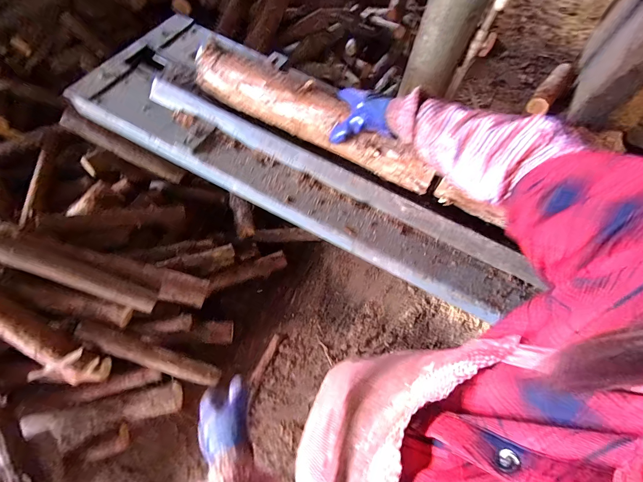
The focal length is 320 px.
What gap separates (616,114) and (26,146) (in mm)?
3351

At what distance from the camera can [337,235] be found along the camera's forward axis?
1.895 ft

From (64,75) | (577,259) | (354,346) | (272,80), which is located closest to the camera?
(577,259)

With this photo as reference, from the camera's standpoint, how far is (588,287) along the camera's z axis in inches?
8.31

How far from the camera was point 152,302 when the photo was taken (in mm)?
1165

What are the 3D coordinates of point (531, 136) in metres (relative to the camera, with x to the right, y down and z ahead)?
(0.236, -0.118, 0.358)

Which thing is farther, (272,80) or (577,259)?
(272,80)

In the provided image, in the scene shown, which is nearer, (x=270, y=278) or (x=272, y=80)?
(x=272, y=80)

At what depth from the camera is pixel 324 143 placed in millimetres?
614

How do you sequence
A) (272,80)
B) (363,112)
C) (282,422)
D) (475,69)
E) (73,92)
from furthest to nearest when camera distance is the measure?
(475,69)
(282,422)
(73,92)
(272,80)
(363,112)

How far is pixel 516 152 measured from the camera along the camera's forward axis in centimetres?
36.1

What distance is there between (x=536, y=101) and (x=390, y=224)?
7.186 feet

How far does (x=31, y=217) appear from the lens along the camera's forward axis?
1.29 meters

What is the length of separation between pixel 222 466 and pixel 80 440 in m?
1.08

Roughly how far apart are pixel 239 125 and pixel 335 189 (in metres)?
0.23

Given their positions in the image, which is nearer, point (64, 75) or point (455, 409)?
point (455, 409)

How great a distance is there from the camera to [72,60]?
77.82 inches

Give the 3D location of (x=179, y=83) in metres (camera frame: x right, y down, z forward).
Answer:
(-0.321, -0.357, 0.723)

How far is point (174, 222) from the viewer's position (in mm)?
1503

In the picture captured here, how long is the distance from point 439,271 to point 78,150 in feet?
5.78

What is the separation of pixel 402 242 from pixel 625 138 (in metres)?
2.41

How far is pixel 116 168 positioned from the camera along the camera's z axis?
5.093ft

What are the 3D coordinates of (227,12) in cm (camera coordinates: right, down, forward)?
(-58.7, -142.6, 199.3)
